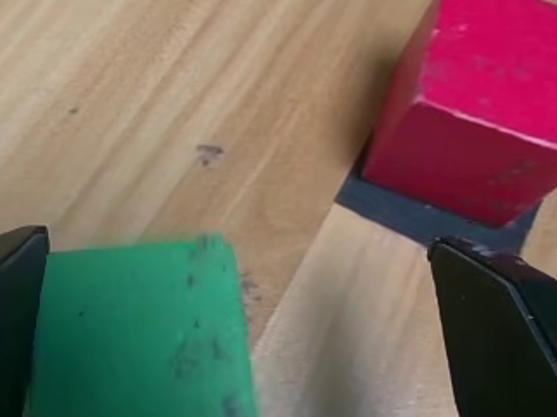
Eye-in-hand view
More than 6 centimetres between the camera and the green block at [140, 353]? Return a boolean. True
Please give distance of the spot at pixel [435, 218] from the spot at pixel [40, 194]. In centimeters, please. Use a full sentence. The direct distance between the spot at pixel [435, 218] and the spot at pixel [40, 194] works out to 10.4 centimetres.
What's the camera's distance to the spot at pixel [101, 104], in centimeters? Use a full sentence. From where the picture was taken, the spot at pixel [101, 104] is about 18.4 centimetres away.
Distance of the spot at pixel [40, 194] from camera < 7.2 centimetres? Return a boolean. False
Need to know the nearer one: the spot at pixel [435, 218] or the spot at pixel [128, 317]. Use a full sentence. Weighing the spot at pixel [435, 218] against the spot at pixel [128, 317] for camera distance, the nearer is the spot at pixel [128, 317].
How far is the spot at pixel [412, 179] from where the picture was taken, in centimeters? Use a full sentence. Along the camera's viewing axis, the spot at pixel [412, 179] is 18.0 centimetres out.
